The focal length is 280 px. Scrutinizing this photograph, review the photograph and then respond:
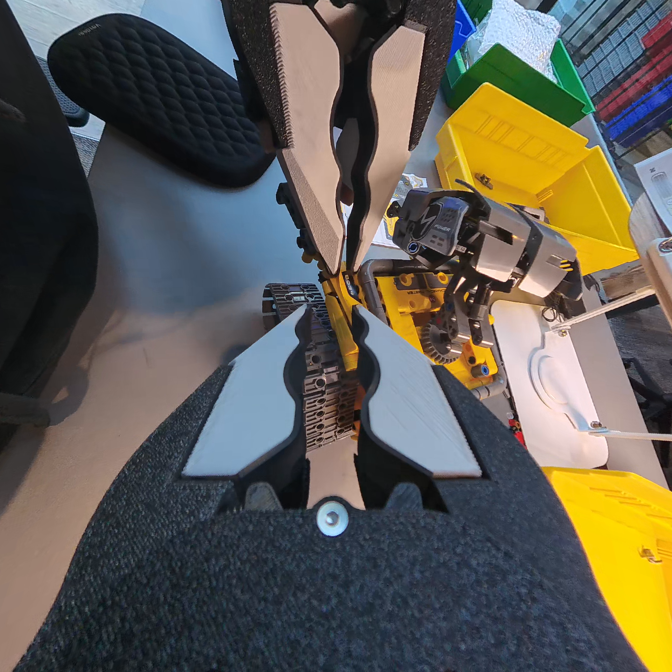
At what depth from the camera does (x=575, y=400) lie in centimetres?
38.6

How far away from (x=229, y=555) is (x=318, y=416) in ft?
0.441

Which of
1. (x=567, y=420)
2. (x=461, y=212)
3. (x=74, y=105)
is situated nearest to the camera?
(x=461, y=212)

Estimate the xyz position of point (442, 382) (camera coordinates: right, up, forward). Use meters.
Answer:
(0.033, -0.014, 0.088)

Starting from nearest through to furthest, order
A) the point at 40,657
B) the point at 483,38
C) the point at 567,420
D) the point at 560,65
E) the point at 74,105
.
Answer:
1. the point at 40,657
2. the point at 74,105
3. the point at 567,420
4. the point at 483,38
5. the point at 560,65

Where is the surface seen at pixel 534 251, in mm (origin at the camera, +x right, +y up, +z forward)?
(92, 39, 130)

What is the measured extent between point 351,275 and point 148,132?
231 millimetres

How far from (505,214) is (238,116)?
286 millimetres

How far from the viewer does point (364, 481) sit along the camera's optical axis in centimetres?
23.4

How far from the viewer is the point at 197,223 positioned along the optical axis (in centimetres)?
25.0

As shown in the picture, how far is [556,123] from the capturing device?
0.416m

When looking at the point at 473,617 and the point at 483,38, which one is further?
the point at 483,38

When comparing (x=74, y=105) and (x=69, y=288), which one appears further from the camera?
(x=74, y=105)

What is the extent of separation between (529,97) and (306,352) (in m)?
0.655

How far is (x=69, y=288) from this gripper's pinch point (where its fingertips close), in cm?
16.1

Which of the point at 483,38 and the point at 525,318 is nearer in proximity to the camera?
the point at 525,318

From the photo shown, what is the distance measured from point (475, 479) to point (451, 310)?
105 millimetres

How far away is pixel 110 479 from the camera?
0.573 ft

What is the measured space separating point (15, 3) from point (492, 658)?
183.9 centimetres

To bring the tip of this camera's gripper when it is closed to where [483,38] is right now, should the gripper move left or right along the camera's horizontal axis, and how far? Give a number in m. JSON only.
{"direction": "right", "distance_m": 0.253}

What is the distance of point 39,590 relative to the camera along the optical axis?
149 millimetres

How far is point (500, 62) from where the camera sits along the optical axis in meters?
0.446

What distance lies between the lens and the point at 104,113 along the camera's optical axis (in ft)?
0.775

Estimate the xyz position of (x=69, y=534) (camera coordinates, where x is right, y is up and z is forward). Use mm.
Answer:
(-151, -113, 160)

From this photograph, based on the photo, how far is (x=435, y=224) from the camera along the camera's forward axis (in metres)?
0.132

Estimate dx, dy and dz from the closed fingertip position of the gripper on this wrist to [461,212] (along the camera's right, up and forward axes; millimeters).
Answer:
(53, 38, -32)

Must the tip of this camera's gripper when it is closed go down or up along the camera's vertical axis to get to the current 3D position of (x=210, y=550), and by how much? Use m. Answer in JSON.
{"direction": "down", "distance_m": 0.050}
